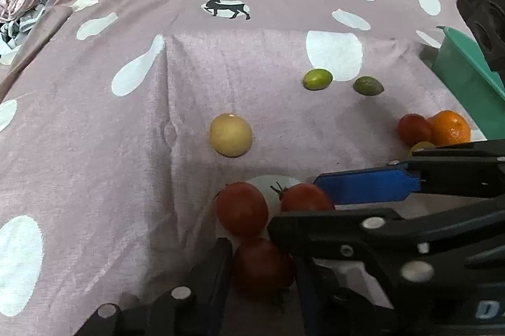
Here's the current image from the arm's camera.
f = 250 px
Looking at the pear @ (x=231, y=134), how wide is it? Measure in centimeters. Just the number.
2.7
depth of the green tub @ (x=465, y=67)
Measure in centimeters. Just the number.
17.2
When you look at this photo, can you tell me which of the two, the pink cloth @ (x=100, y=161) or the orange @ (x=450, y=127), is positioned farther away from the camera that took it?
orange
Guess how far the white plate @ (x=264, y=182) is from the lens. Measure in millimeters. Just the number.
154
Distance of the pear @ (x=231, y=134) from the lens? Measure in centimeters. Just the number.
14.6
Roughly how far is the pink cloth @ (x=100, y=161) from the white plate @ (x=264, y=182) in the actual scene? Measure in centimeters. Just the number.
11.2
